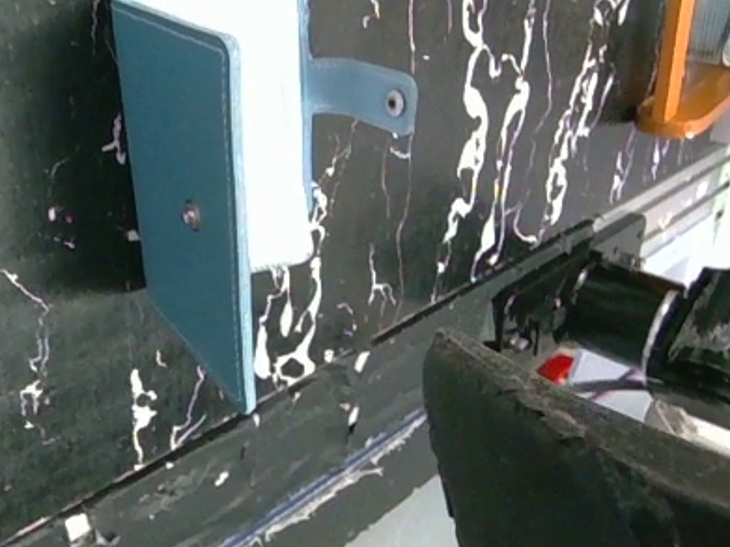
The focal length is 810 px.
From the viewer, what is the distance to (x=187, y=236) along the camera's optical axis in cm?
23.2

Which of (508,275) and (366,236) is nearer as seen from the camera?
(366,236)

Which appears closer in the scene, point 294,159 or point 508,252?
point 294,159

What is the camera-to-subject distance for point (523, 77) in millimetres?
446

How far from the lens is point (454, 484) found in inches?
5.30

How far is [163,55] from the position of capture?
20.5 cm

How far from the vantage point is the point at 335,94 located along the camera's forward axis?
0.307 metres

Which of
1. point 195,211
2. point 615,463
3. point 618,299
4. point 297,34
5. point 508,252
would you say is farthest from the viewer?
point 618,299

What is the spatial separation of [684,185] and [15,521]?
0.606m

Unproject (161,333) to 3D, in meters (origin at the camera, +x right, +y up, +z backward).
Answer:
(-0.075, -0.022, -0.291)

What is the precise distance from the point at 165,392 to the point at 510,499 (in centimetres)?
21.4

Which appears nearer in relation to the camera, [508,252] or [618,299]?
[508,252]

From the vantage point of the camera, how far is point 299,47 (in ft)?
0.948

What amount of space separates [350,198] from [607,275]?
265mm

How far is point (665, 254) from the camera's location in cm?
73.5

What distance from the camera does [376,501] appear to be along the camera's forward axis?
46.8 centimetres

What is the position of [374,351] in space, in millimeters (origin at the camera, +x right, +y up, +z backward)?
(3, -39, -416)

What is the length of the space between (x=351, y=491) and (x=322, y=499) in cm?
2.8

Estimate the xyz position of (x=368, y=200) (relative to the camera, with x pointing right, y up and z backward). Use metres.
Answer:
(0.000, 0.033, -0.368)

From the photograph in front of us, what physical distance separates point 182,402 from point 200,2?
15.2 cm

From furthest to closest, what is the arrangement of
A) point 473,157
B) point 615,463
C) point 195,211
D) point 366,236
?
point 473,157 > point 366,236 > point 195,211 > point 615,463

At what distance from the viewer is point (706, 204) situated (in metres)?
0.778

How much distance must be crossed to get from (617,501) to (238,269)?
14.2cm
